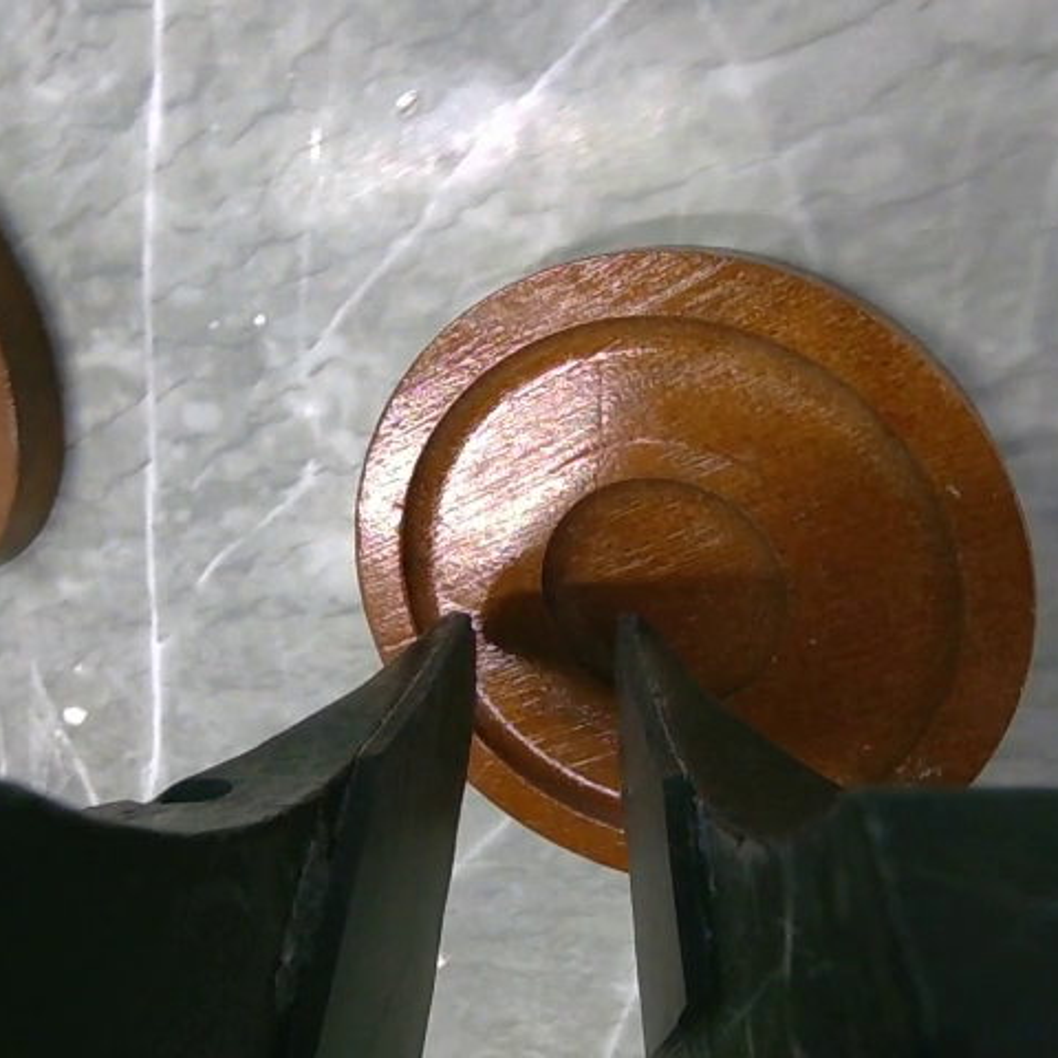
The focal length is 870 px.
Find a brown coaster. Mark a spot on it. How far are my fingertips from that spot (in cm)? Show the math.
Where the fingertips would meet: pixel (543, 633), depth ≈ 14.9 cm
Brown coaster: pixel (697, 441), depth ≈ 13.0 cm
Forward = object depth - fingertip depth = 13.0 - 14.9 = -1.9 cm
Right of the fingertips ≈ 2.4 cm
Down from the fingertips ≈ -3.1 cm
Distance = sqrt(forward^2 + right^2 + down^2) = sqrt((-1.9)^2 + 2.4^2 + (-3.1)^2) = 4.4 cm
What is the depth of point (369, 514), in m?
0.15
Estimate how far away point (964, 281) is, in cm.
11.9
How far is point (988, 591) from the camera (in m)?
0.12
